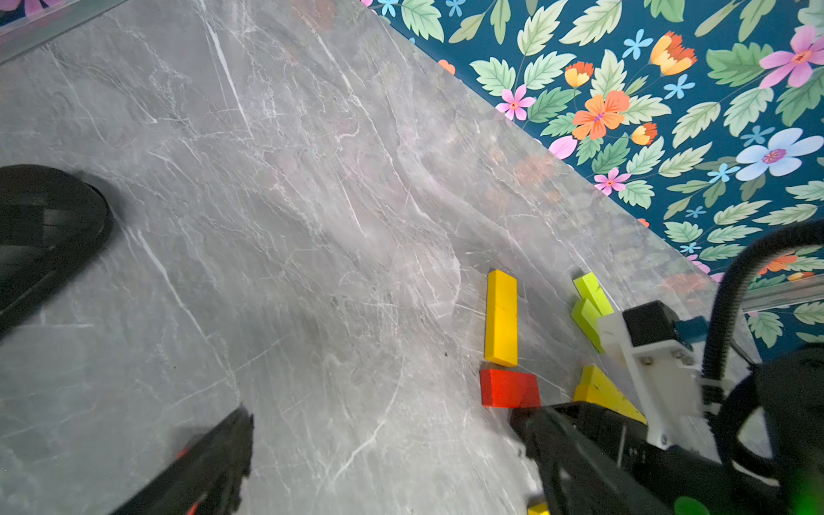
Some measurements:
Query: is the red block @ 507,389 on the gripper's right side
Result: Yep
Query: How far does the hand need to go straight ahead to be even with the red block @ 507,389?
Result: 12.3 centimetres
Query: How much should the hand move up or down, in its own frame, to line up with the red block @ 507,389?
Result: 13.0 centimetres down
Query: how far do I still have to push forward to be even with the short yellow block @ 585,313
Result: 22.5 centimetres
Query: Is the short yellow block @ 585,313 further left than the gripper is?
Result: Nope
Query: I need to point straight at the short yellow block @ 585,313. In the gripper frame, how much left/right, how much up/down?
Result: 22.9 centimetres right / 12.7 centimetres down
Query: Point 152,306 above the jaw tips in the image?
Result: Yep
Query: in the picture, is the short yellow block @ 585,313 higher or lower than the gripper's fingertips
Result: Higher
